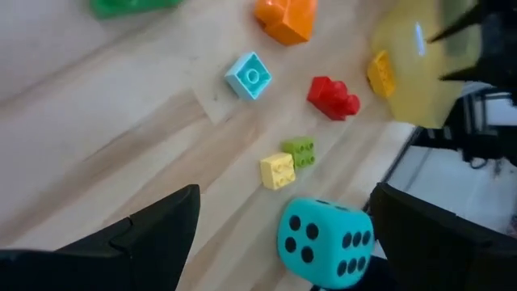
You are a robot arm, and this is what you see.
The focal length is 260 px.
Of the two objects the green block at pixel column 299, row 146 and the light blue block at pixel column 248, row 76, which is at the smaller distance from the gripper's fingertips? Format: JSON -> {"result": "light blue block"}
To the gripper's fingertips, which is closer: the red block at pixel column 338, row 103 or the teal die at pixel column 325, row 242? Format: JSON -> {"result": "teal die"}
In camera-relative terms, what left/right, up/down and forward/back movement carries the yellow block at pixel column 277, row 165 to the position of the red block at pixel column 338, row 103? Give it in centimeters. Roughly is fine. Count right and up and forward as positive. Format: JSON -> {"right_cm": 8, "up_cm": 7, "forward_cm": 4}
